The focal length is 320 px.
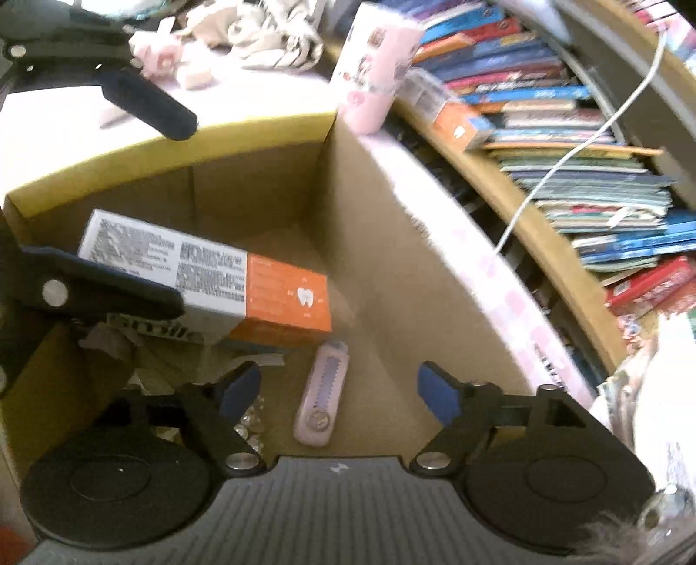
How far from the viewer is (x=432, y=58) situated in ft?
1.243

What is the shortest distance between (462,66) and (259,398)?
0.474 metres

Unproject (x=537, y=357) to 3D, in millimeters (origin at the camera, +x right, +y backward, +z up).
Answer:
(220, -301, -74)

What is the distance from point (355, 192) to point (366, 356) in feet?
0.395

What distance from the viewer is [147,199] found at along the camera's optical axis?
17.1 centimetres

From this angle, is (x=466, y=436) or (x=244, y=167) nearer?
(x=466, y=436)

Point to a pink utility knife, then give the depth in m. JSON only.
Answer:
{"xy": [322, 393], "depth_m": 0.206}

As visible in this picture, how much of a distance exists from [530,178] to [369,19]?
0.927 ft

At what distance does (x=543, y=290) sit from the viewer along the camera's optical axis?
43.6 centimetres

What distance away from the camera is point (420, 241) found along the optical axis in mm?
168

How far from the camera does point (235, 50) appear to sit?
1.339 ft

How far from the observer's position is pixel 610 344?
30.1 centimetres

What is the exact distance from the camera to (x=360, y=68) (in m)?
0.308

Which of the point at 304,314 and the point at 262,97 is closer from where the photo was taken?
the point at 304,314

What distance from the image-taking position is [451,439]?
0.062m

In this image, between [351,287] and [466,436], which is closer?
[466,436]

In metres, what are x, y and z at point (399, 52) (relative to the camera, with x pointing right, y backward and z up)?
(0.070, -0.285, 0.263)

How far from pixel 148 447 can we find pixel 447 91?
48.2 centimetres
